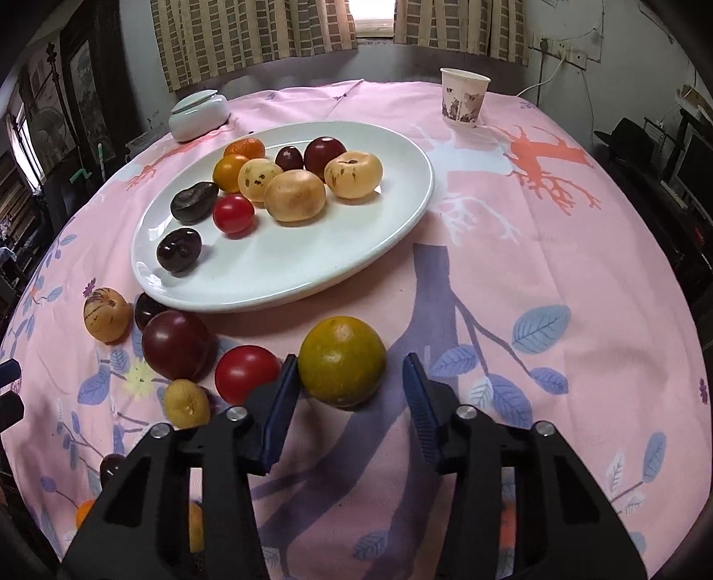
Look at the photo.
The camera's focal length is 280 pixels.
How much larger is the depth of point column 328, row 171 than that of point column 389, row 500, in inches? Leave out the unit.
3.9

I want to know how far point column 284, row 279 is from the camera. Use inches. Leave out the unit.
6.5

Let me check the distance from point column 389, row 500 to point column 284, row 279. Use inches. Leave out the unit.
5.3

